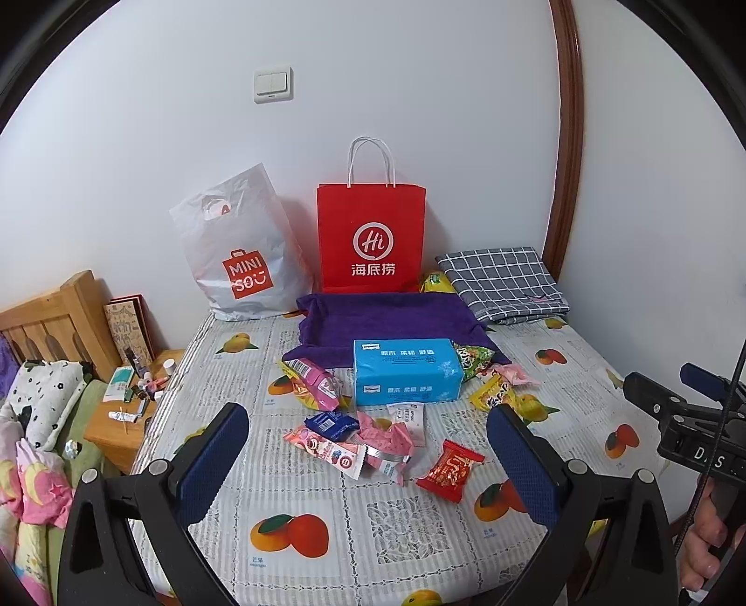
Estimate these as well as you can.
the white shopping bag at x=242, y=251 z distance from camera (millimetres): 512
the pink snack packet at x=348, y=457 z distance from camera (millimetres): 287
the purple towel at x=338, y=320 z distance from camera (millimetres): 595
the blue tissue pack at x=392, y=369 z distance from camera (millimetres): 385
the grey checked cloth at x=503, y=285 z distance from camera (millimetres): 669
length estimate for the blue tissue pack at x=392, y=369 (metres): 0.151
